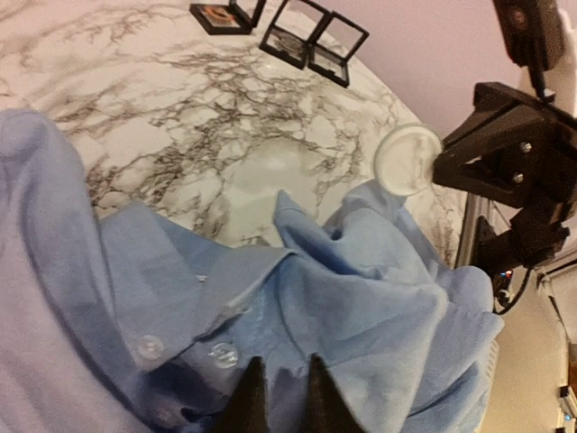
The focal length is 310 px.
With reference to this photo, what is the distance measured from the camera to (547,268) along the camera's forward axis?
0.549 metres

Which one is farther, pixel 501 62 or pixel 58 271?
pixel 501 62

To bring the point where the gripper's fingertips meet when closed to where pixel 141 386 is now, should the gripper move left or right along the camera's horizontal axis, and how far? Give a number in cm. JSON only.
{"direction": "left", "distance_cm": 6.1}

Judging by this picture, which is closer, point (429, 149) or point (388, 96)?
point (429, 149)

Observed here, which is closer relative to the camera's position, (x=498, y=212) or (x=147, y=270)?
(x=147, y=270)

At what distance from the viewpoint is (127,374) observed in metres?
0.104

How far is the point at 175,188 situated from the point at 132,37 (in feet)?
0.663

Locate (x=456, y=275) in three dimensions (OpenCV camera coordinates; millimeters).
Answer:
(198, 73, 314)

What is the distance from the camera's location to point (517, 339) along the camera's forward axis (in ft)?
1.316

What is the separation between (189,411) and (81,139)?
208 millimetres

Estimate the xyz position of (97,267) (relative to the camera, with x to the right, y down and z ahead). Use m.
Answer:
(-0.083, 0.024, 0.117)

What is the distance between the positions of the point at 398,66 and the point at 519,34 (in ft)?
1.565

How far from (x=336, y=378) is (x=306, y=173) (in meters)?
0.224

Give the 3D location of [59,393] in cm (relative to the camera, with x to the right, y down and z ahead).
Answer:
(-8.6, 6.8, 8.0)

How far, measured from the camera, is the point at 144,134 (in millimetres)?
232

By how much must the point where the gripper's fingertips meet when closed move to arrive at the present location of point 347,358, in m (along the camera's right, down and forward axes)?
(0.023, 0.003, 0.013)

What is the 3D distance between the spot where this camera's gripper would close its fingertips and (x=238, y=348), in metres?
0.037

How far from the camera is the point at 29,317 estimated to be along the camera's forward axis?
86 millimetres

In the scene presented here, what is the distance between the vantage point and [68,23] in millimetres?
239

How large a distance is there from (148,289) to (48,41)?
0.295 m

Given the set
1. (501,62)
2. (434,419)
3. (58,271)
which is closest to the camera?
(58,271)

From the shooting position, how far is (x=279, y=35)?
15.58 inches

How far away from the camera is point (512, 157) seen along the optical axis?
15.1 cm

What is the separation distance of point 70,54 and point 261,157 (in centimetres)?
22.6

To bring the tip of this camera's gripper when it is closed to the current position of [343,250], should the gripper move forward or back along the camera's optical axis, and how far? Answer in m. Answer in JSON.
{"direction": "forward", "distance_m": 0.044}

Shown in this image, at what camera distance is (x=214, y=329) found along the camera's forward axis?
0.121 meters

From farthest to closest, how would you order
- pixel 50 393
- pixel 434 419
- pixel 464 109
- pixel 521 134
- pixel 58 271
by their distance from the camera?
pixel 464 109 → pixel 434 419 → pixel 521 134 → pixel 58 271 → pixel 50 393
